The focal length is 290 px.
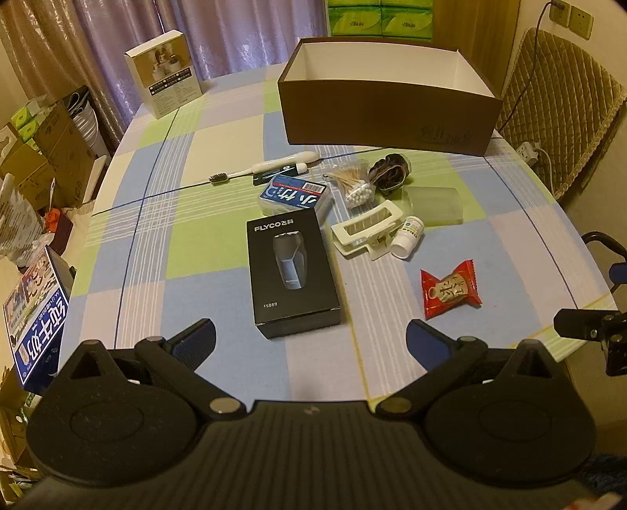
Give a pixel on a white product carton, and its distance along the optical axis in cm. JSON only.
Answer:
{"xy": [165, 75], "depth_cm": 53.6}

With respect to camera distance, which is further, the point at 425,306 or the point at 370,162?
the point at 370,162

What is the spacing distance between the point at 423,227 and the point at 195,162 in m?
0.39

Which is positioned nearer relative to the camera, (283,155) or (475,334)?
(475,334)

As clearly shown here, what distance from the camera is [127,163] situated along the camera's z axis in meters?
0.51

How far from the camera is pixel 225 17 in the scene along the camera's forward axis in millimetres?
841

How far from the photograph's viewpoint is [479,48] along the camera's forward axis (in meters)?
0.79

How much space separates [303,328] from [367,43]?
58.0cm

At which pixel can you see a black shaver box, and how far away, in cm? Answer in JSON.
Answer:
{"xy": [292, 271], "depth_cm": 29.6}

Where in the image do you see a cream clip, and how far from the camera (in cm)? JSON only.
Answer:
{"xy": [366, 230], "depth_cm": 34.1}

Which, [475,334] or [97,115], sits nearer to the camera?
[475,334]

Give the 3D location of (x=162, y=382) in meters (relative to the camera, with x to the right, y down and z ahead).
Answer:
(-0.043, 0.037, 0.070)

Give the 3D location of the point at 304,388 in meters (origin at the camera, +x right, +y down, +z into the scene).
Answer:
(-0.007, 0.137, 0.270)

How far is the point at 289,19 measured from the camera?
0.85m

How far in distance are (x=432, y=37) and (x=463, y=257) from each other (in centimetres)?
84.6

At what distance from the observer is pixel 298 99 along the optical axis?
1.302 feet

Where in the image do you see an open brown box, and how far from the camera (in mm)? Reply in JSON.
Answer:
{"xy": [388, 106], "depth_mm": 399}

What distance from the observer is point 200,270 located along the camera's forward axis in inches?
13.98

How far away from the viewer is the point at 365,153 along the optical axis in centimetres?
45.1

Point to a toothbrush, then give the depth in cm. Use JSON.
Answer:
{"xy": [286, 161], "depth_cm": 43.4}

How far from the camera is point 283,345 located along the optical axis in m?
0.30

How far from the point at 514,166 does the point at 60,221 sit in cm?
90.1

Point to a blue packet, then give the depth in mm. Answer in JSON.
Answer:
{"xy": [294, 194], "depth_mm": 372}
